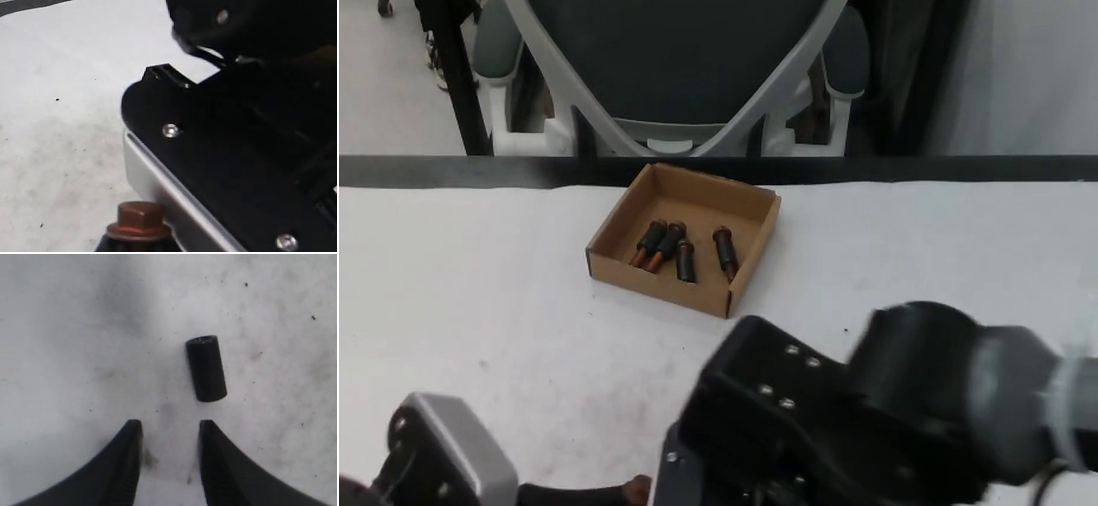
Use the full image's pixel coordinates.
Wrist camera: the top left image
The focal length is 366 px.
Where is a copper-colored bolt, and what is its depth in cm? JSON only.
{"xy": [137, 224], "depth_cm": 11.0}
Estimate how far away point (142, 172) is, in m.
0.11
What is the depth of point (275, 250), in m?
0.09
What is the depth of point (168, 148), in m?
0.10
